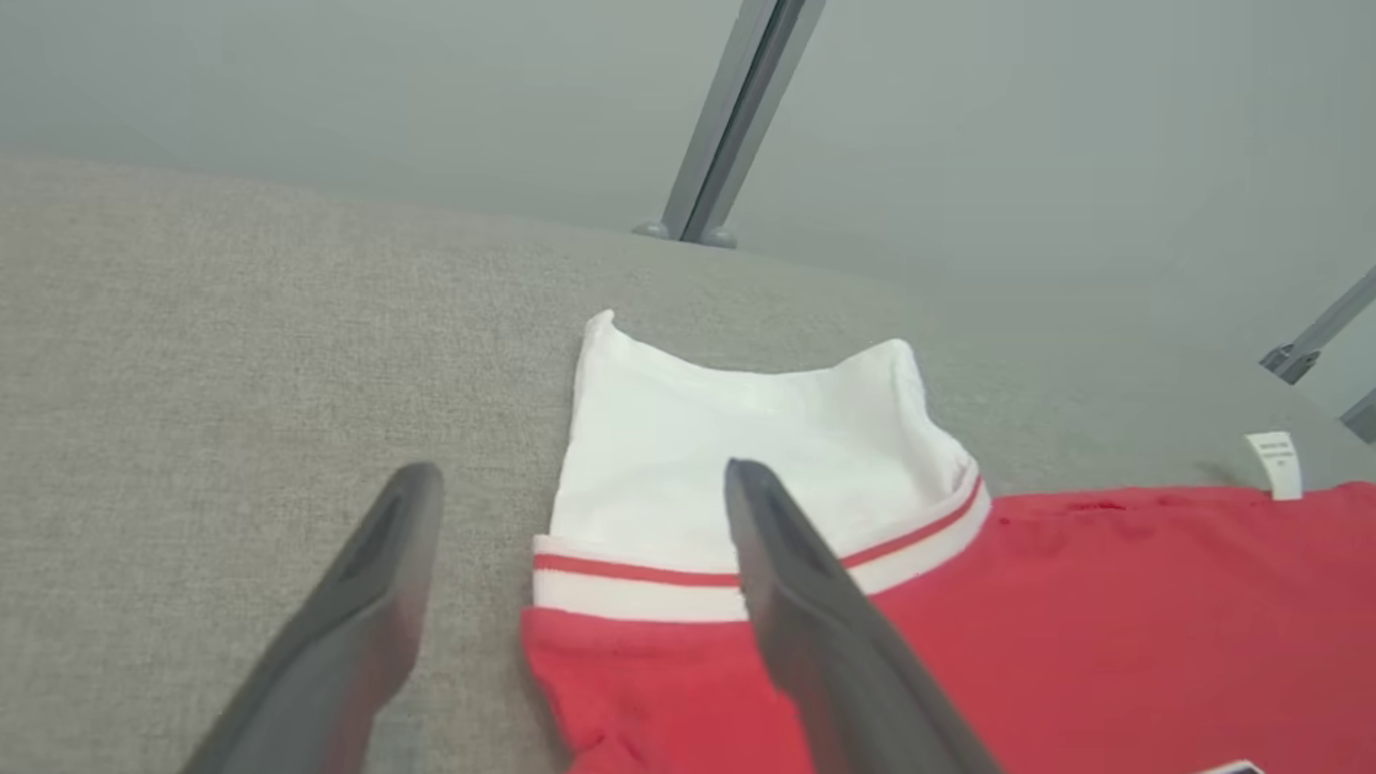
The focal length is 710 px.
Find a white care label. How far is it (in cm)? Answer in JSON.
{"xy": [1273, 446], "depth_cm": 30.4}
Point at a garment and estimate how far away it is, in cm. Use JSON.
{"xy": [1228, 686], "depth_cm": 21.2}
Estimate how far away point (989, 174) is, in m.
0.695
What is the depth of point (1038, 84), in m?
0.637
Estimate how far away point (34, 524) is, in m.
0.152
